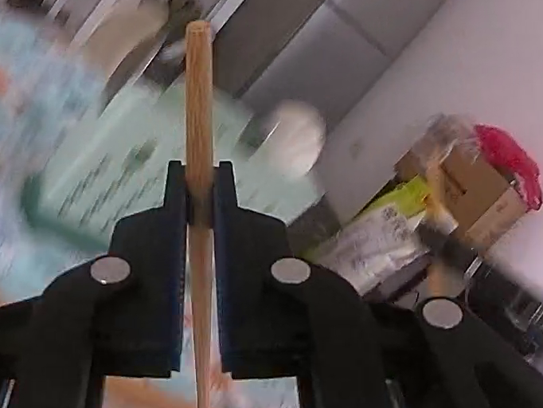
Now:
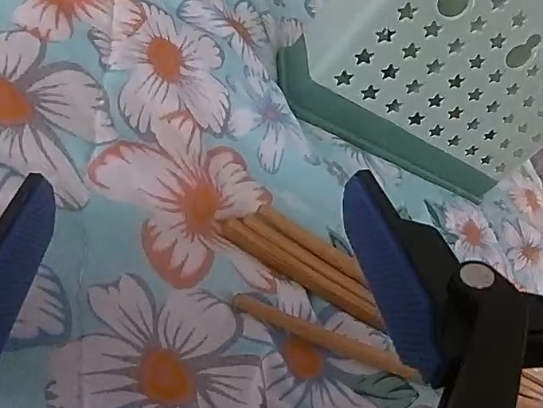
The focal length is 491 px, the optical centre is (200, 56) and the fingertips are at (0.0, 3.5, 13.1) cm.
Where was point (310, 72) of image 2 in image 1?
[43, 198]
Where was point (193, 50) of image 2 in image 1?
out of view
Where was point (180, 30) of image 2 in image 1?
out of view
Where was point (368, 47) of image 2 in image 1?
[82, 181]
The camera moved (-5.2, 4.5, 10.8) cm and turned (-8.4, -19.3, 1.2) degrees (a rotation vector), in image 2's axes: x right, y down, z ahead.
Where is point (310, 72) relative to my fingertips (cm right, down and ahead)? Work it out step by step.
In image 1: (43, 198)
Lens distortion: too large to triangulate
Depth by eye: about 25.1 cm
Right of the camera = (x - centre x) * depth / focal length = (310 - 200) * 25.1 / 491 = 5.6 cm
Down from the camera = (y - centre y) * depth / focal length = (72 - 56) * 25.1 / 491 = 0.8 cm
Offset = (right, down, depth) - fingertips = (5.6, 0.8, 25.1) - (0.0, 3.5, 13.1) = (5.6, -2.7, 12.0) cm
Would closing now pinch that exact spot? no
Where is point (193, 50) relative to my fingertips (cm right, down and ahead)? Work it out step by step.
In image 1: out of view, so can't triangulate
Depth by eye: about 21.1 cm
Right of the camera = (x - centre x) * depth / focal length = (193 - 200) * 21.1 / 491 = -0.3 cm
Down from the camera = (y - centre y) * depth / focal length = (50 - 56) * 21.1 / 491 = -0.3 cm
Offset = (right, down, depth) - fingertips = (-0.3, -0.3, 21.1) - (0.0, 3.5, 13.1) = (-0.3, -3.8, 8.0) cm
Would closing now pinch that exact spot? no
